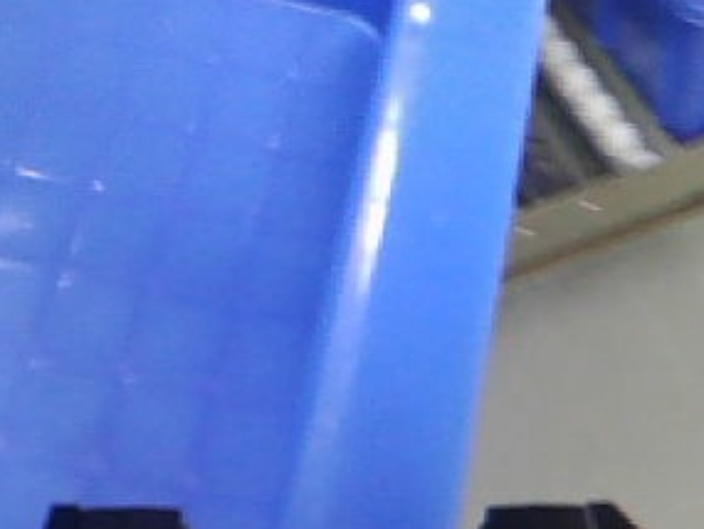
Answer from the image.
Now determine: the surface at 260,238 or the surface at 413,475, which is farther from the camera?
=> It's the surface at 260,238.
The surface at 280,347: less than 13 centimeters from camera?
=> no
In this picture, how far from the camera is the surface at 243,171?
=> Approximately 30.5 centimeters.
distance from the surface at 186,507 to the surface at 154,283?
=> 5.5 centimeters or so.
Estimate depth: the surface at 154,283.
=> Looks like 28.7 centimeters.
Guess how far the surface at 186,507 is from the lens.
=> Somewhere near 29.4 centimeters.
